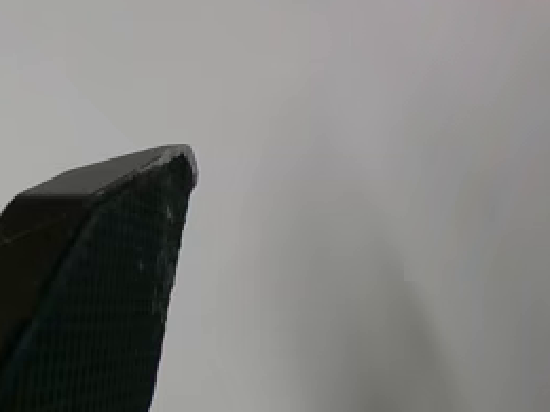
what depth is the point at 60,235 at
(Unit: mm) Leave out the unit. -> 73
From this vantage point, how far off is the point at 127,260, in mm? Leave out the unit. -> 83
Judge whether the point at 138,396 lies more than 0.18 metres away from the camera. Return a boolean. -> False
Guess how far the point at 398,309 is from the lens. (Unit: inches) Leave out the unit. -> 6.7
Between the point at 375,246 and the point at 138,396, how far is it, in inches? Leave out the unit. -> 3.9
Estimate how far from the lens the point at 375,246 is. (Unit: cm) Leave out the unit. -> 17.9
